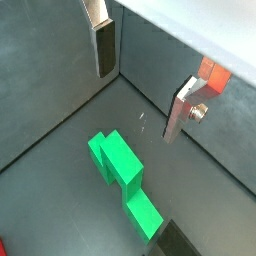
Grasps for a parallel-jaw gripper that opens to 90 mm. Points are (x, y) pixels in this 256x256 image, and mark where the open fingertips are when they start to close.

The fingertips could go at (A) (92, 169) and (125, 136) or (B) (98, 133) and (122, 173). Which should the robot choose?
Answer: A

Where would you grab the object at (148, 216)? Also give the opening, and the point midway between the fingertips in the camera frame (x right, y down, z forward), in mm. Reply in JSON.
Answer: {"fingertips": [[101, 188], [138, 150]], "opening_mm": 73, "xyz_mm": [-6, 45, 239]}

